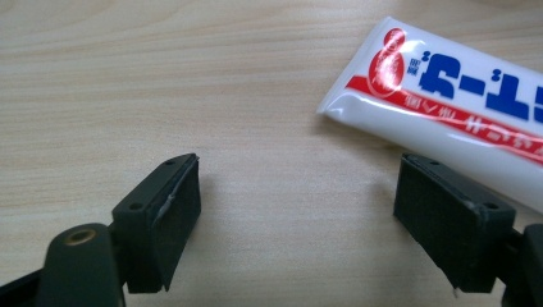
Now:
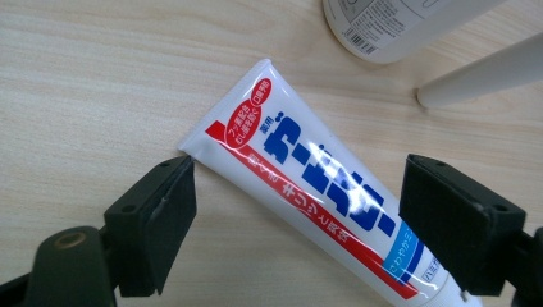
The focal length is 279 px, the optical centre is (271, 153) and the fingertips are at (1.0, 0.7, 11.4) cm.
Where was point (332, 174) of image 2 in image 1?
[529, 96]
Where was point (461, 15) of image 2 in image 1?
out of view
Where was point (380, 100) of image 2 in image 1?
[538, 34]
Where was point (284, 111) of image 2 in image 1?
[430, 50]
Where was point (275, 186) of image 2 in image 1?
[454, 123]
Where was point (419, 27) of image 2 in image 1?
out of view
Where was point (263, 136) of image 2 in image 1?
[413, 77]
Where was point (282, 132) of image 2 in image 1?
[436, 69]
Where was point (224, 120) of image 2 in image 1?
[363, 73]
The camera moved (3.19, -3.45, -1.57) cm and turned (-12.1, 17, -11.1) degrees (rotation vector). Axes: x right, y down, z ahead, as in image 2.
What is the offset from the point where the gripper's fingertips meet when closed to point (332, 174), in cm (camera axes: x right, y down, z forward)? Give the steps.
Match in image 1: (529, 96)
Lens distortion: small
With the camera's turn undone = (529, 96) rotated by (12.1, -17, 11.1) degrees = (423, 86)
Disparity in x = 423 − 332 = 91 px
Pixels from centre = 423 − 271 = 152 px
Depth = (focal length × move right − pixels from centre × move ahead) ÷ disparity = (279 × 3.19 − 152 × (-1.57)) ÷ 91 = (890.01 − (-238.64)) ÷ 91 = 1128.65 ÷ 91 = 12.4 cm
Right of the camera = (x − centre x) × depth ÷ focal length = (332 − 271) × 12.4 ÷ 279 = 2.7 cm
Down from the camera = (y − centre y) × depth ÷ focal length = (174 − 153) × 12.4 ÷ 279 = 0.9 cm
Offset = (right, down, depth) − fingertips = (2.7, 0.9, 12.4) − (1.0, 0.7, 11.4) = (1.7, 0.2, 1.0) cm
Between the fingers? maybe
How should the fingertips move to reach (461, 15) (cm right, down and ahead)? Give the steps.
Match in image 1: out of view, so can't triangulate
Estimated depth ≈ 12.6 cm
Right of the camera = (x − centre x) × depth ÷ focal length = (461 − 271) × 12.6 ÷ 279 = 8.6 cm
Down from the camera = (y − centre y) × depth ÷ focal length = (15 − 153) × 12.6 ÷ 279 = -6.2 cm
Offset = (right, down, depth) − fingertips = (8.6, -6.2, 12.6) − (1.0, 0.7, 11.4) = (7.6, -6.9, 1.2) cm
Between the fingers? no
